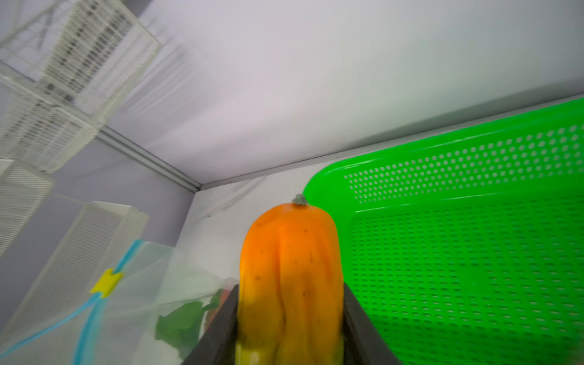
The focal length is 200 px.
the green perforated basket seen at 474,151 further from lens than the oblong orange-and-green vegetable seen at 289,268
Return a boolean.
True
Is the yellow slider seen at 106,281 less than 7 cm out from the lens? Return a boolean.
False
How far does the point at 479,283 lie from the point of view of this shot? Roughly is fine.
0.23 m
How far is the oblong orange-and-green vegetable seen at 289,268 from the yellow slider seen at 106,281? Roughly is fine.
0.14 m
